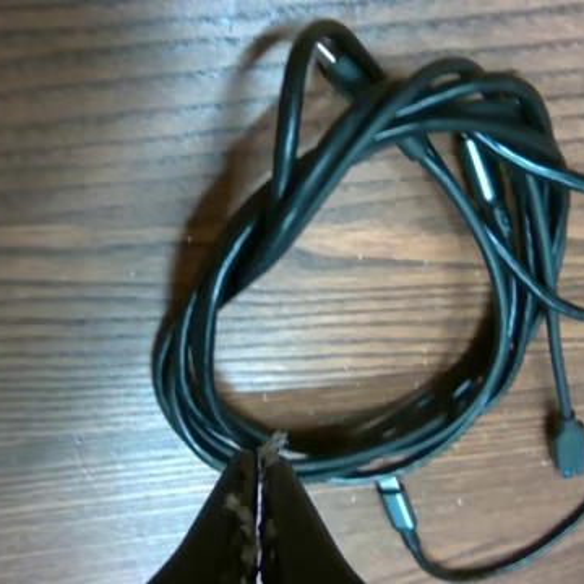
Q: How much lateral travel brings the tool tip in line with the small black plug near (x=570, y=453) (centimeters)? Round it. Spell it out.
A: Thirteen centimetres right
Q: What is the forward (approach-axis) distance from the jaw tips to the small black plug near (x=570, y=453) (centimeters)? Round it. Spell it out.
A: Ten centimetres
